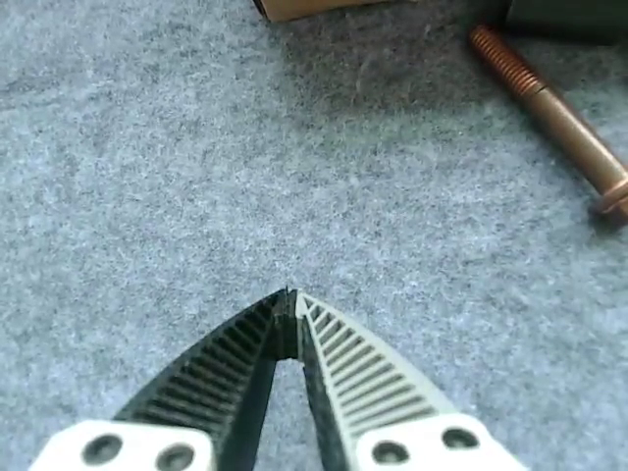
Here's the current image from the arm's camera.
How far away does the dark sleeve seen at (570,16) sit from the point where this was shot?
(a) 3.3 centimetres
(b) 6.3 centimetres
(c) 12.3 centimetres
(c)
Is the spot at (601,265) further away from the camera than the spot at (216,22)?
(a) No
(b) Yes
(a)
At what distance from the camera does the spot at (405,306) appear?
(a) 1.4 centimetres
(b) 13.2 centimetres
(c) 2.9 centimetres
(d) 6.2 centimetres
(b)
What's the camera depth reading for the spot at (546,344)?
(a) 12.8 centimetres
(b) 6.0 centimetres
(a)
